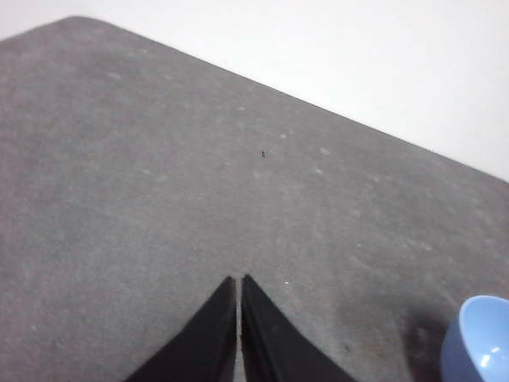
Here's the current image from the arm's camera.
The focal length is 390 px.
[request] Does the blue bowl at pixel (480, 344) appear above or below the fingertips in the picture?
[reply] below
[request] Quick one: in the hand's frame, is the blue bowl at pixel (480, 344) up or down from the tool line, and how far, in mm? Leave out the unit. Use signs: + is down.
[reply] 140
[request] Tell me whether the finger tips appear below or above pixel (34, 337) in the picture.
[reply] above
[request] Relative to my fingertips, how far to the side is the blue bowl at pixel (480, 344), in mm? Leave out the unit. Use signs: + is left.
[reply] -181
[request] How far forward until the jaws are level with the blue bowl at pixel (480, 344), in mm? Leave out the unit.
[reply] 133
